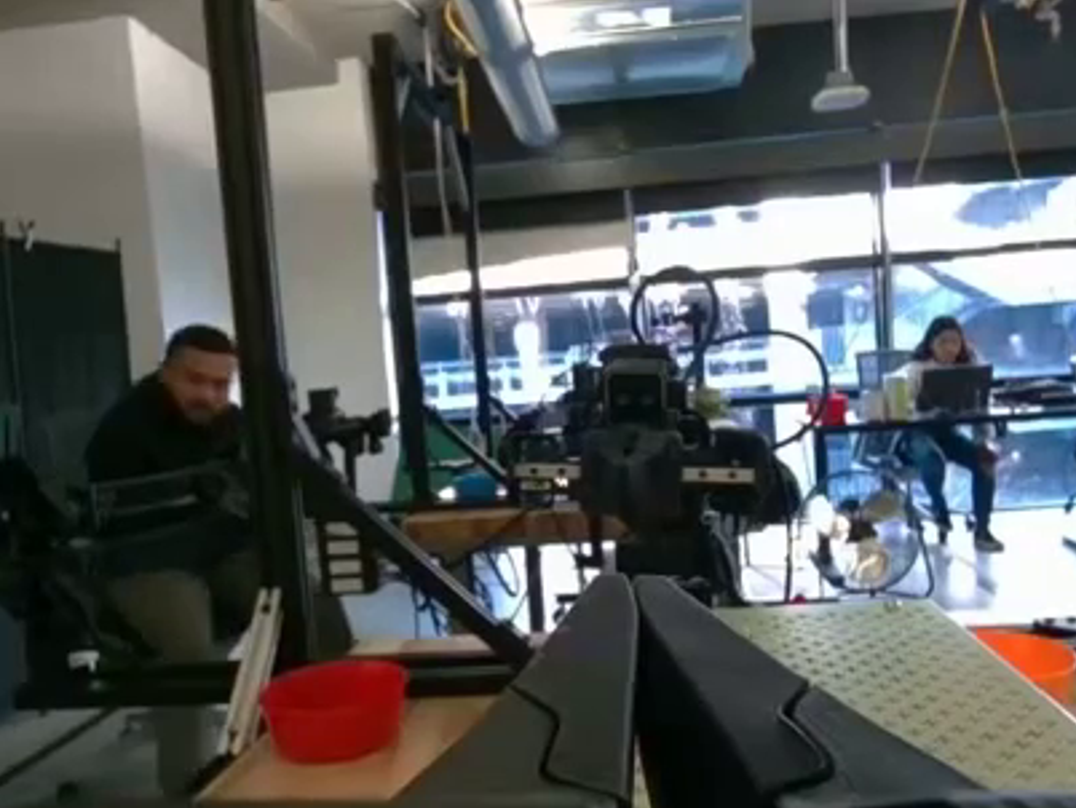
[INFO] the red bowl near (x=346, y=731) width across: 10.2 centimetres
